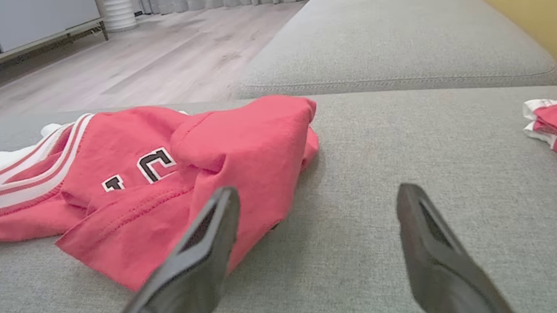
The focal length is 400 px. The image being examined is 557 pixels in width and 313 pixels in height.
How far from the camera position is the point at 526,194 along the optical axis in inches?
9.50

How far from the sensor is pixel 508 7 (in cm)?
91.6

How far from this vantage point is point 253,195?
0.186 m

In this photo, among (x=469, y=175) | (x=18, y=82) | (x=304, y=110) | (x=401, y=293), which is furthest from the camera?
(x=18, y=82)

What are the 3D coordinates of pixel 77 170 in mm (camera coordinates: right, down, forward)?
(-144, 10, 293)

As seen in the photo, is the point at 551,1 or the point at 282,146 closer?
the point at 282,146

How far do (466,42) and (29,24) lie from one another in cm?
252.9

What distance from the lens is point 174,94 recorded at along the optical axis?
1735 millimetres

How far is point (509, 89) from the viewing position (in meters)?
0.417

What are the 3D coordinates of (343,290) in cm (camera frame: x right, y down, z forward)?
(3.4, 7.1, 20.3)

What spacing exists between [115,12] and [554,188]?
3.524 m

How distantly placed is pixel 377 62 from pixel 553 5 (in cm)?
35.8

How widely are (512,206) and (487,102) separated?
187 mm

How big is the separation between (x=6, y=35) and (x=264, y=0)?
2.161 m

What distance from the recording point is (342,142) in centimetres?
32.9

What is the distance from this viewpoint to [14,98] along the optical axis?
200.9cm

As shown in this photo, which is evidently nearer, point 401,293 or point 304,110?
point 401,293

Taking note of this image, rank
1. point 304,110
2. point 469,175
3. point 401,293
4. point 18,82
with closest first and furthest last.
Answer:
point 401,293, point 304,110, point 469,175, point 18,82

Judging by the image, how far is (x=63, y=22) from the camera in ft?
8.668

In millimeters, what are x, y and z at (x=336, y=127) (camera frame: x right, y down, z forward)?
(53, -26, 357)

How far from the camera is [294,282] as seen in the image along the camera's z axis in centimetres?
21.1

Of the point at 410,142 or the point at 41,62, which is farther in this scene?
the point at 41,62

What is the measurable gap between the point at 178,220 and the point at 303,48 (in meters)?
0.560
